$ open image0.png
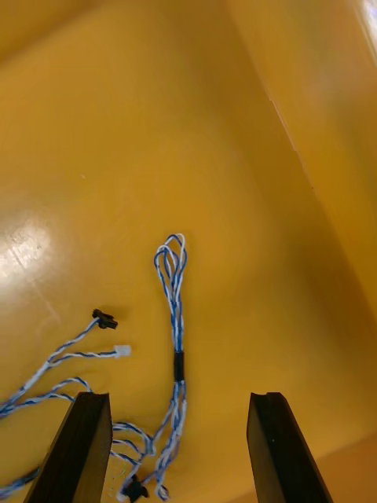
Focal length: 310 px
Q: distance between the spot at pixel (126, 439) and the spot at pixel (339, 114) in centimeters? 19.3
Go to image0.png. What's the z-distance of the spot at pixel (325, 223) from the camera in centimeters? 15.7
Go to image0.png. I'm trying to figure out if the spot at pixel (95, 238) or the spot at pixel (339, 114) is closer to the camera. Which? spot at pixel (339, 114)
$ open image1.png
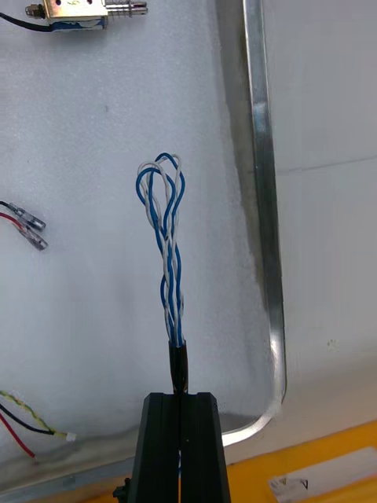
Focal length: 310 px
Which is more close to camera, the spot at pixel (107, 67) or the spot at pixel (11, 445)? spot at pixel (107, 67)
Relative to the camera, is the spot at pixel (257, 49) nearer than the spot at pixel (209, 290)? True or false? True
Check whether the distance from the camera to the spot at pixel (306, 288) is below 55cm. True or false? True
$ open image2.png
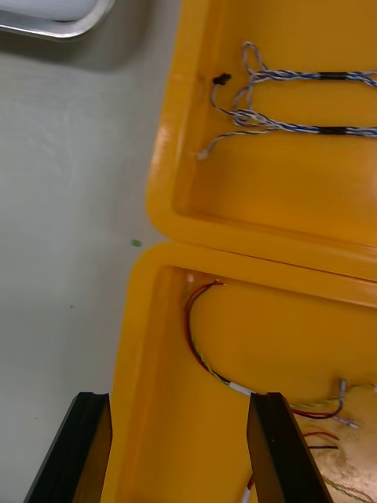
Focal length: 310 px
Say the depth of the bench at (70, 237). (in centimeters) 26.3
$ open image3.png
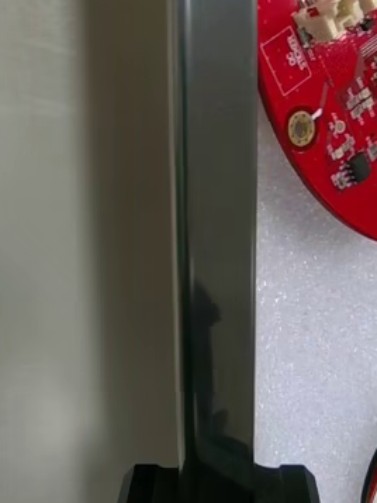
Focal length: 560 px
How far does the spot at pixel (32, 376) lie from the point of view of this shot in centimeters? 11.4
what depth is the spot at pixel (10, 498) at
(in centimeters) 12.0
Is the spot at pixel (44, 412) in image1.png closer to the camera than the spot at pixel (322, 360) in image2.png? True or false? True
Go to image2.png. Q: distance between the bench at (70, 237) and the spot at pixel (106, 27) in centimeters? 17.1
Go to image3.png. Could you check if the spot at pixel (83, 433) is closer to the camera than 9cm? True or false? False
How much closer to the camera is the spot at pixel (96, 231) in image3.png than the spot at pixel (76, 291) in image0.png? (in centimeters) 5.0
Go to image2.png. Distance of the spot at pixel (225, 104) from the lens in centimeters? 23.6
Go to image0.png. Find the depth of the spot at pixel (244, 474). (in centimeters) 17.9
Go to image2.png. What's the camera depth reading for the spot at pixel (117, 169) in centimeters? 25.5
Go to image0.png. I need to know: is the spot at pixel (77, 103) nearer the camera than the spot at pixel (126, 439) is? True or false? True
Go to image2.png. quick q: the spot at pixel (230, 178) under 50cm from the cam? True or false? True
